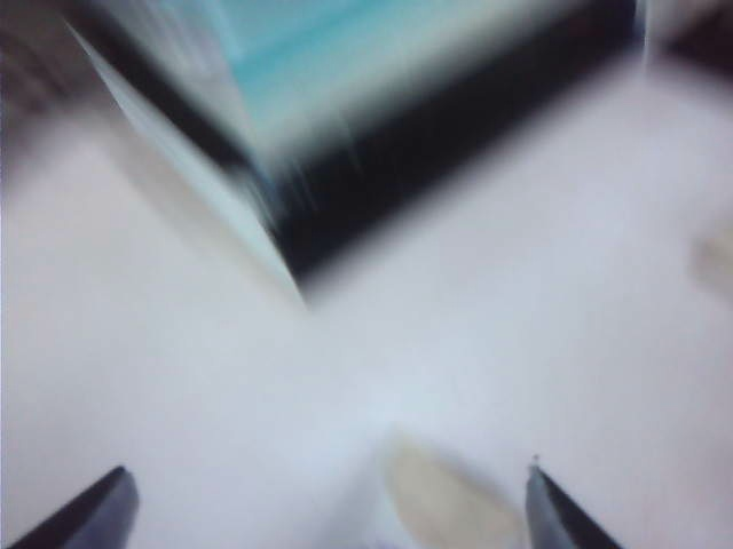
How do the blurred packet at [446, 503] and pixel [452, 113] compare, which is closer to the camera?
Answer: blurred packet at [446, 503]
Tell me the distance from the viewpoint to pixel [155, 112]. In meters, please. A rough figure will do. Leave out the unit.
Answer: 0.30
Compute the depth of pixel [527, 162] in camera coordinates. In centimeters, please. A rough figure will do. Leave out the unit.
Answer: 32
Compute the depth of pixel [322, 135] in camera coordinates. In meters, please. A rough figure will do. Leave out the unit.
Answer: 0.25
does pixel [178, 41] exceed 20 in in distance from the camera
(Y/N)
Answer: N
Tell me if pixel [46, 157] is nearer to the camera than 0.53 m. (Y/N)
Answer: Y
